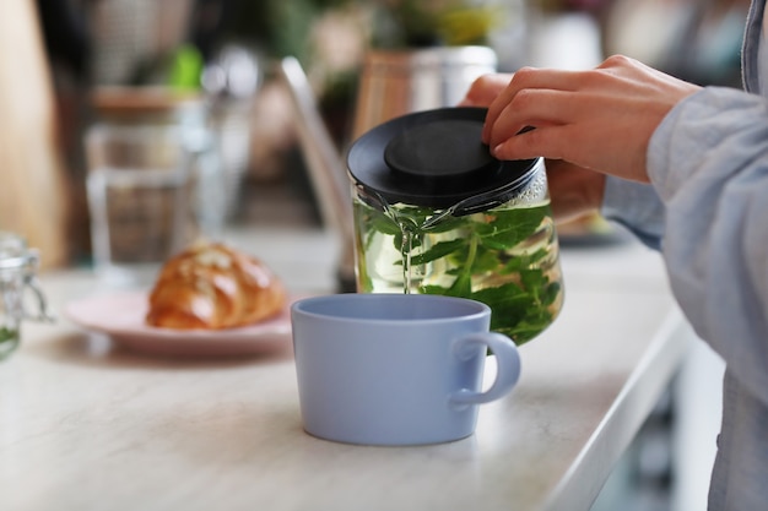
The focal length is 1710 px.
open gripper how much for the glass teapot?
about 4.5 inches
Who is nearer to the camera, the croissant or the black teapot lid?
the black teapot lid
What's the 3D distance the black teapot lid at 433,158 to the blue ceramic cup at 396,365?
about 6.2 inches
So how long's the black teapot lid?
about 4.4 inches
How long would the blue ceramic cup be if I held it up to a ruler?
about 4.8 inches
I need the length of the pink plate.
about 5.9 inches
